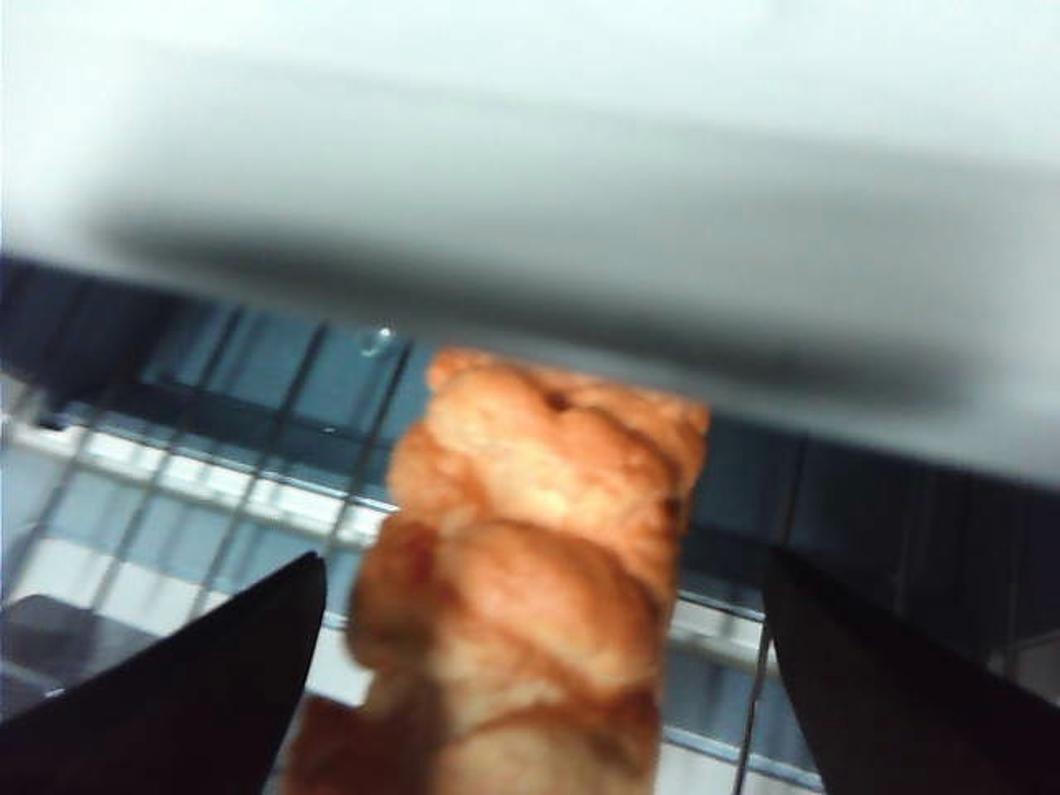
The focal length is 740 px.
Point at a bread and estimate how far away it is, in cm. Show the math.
Location: (514, 597)
Edges: (361, 569), (669, 618)
Size in the image = √((669 - 361)² + (618 - 569)²) = 312 px
True size ≈ 4.8 cm
Distance from the camera = focal length × true size / size in the image = 740 × 4.8 / 312 = 11.4 cm
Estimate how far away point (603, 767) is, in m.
0.104
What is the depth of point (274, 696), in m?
0.104
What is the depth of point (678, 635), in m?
0.191
